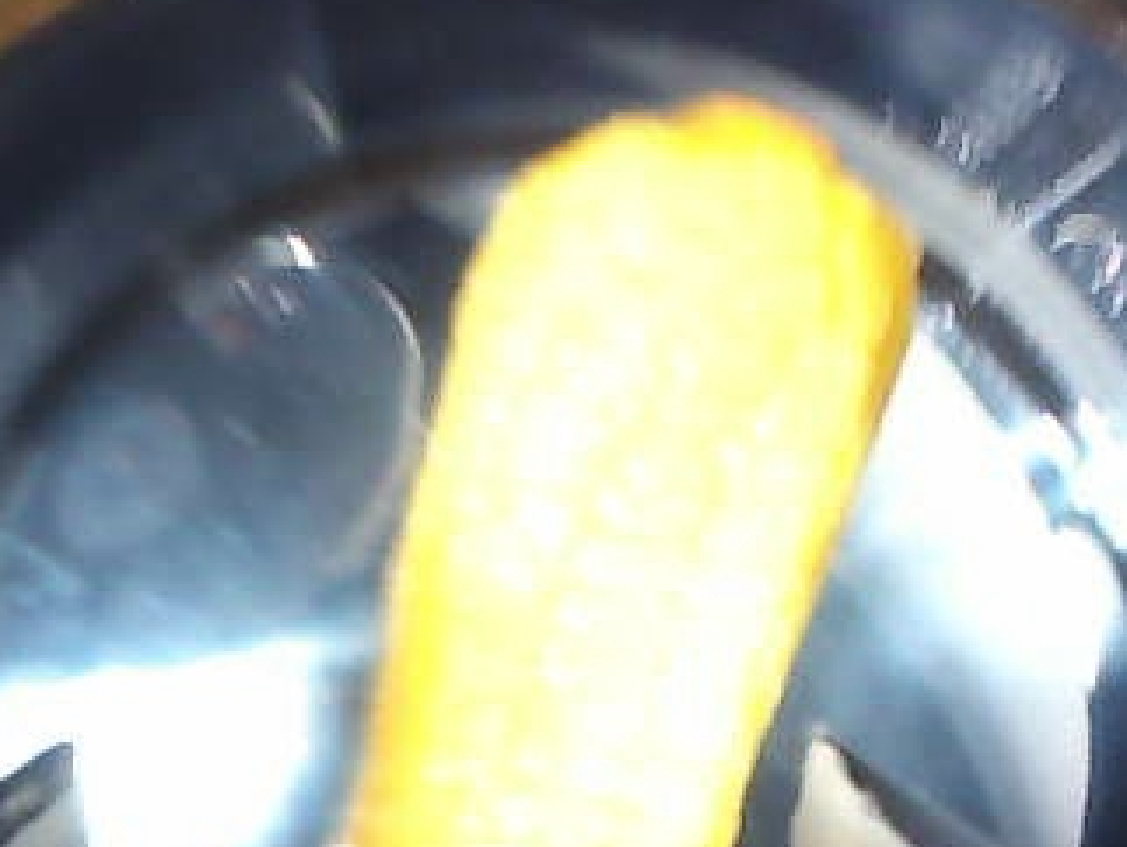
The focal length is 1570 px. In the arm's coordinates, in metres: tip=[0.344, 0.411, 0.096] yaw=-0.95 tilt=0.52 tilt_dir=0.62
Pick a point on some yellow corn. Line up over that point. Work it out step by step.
Yellow corn: pixel (649, 694)
Where the gripper would land: (447, 779)
Gap right in the picture ≈ 0.015 m
Gap up in the picture ≈ 0.008 m
Picture right, in the arm's axes = (cos(yaw), sin(yaw)) = (cos(-0.95), sin(-0.95)) = (0.582, -0.813)
Picture up, in the arm's axes = (-sin(yaw), cos(yaw)) = (0.813, 0.582)
Move = gap right × picture right + gap up × picture up = 0.015 × (0.582, -0.813) + 0.008 × (0.813, 0.582) = (0.015, -0.008) m
New position = tip + move = (0.344, 0.411) + (0.015, -0.008) = (0.359, 0.403) m
Distance to move = √(0.015² + (-0.008)²) = 0.017 m
Already lined up (within 0.02 m)? 0.017 < 0.02, so yes
